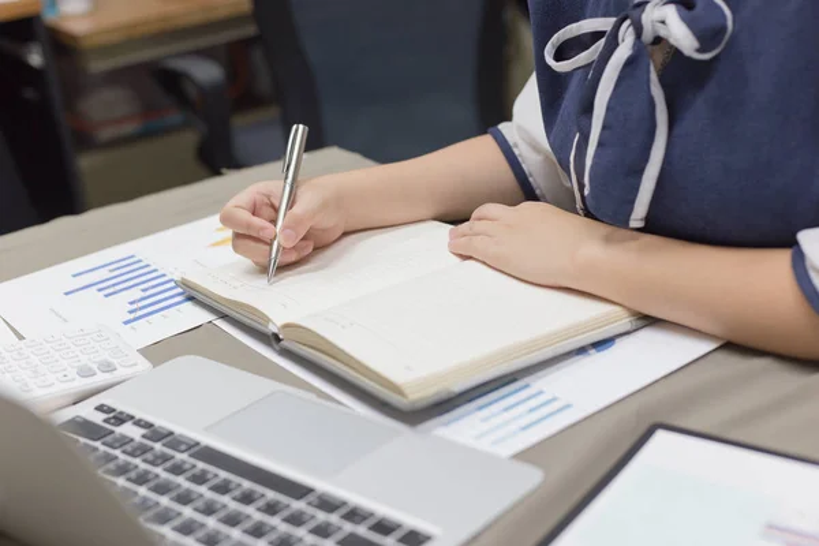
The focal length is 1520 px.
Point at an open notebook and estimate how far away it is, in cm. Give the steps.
Pixel: (408, 315)
Endpoints: (179, 283), (642, 324)
Apparent span = √((642 - 179)² + (324 - 283)²) = 465 px
Actual span ≈ 35.1 cm
Distance from the camera = focal length × actual span / apparent span = 1520 × 35.1 / 465 = 114.7 cm
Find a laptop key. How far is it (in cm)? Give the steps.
Pixel: (251, 472)
Endpoints: (193, 452), (307, 494)
Apparent span = √((307 - 193)² + (494 - 452)²) = 121 px
Actual span ≈ 7.8 cm
Distance from the camera = focal length × actual span / apparent span = 1520 × 7.8 / 121 = 98.0 cm
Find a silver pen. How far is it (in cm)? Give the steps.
Pixel: (288, 189)
Endpoints: (268, 283), (300, 126)
Apparent span = √((300 - 268)² + (283 - 126)²) = 160 px
Actual span ≈ 13.8 cm
Distance from the camera = focal length × actual span / apparent span = 1520 × 13.8 / 160 = 131.1 cm
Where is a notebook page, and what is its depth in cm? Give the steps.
Pixel: (449, 321)
Endpoints: (299, 324), (619, 307)
Apparent span = √((619 - 299)² + (324 - 307)²) = 320 px
Actual span ≈ 23.9 cm
Distance from the camera = focal length × actual span / apparent span = 1520 × 23.9 / 320 = 113.5 cm
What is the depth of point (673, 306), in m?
1.14
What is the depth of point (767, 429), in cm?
103.2
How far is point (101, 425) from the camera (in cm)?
104.4
